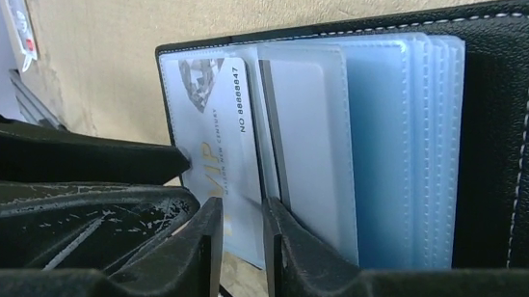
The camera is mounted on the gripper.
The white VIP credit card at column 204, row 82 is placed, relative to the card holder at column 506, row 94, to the left in this shot.
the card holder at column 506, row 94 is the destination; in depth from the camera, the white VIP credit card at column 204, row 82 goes closer
